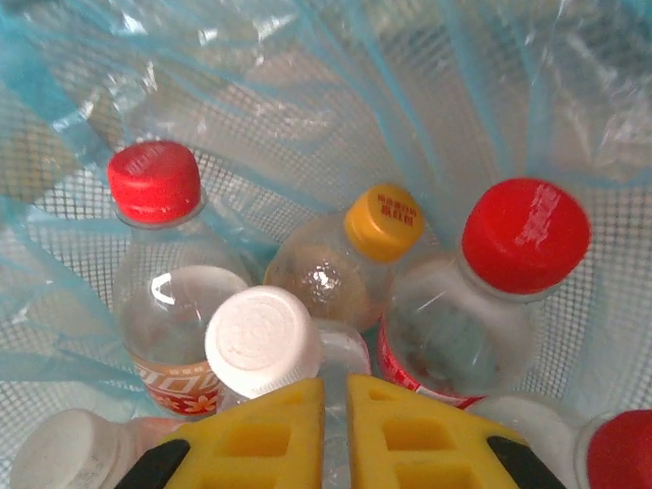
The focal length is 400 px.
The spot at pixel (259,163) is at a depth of 16.4 cm.
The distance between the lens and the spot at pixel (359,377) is 8.7 cm.
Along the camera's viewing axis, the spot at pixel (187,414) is 18.4 cm out.
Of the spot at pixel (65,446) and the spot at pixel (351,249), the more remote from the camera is the spot at pixel (351,249).
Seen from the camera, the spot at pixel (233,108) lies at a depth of 14.0 cm.
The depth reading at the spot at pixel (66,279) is 15.0 cm.
